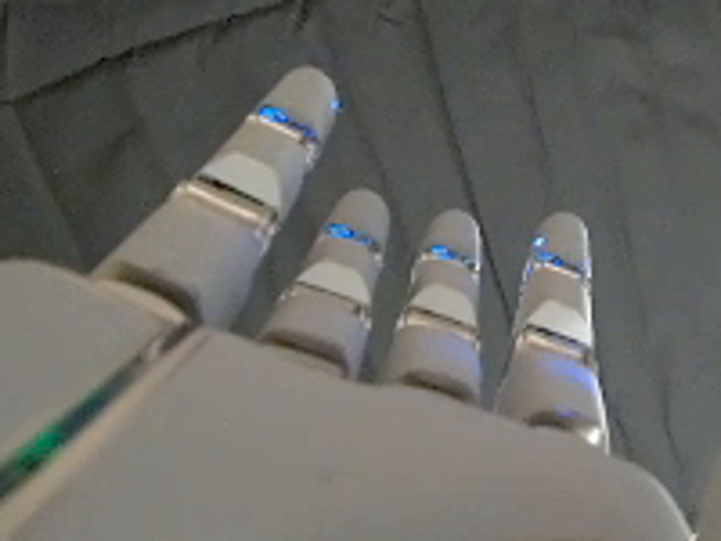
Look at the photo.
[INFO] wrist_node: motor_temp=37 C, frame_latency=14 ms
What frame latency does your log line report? 14 ms
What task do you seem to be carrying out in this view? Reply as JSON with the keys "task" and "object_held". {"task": "unclear", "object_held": null}
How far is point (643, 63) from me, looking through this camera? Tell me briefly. Point (643, 63) sits about 95.4 cm away.
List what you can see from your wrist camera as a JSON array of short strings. ["pale robotic hand with jointed fingers", "blue lights on the fingers", "green light on the hand", "dark grey creased fabric"]
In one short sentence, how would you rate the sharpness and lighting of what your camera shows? The image is soft and low in detail, with rather dim lighting.
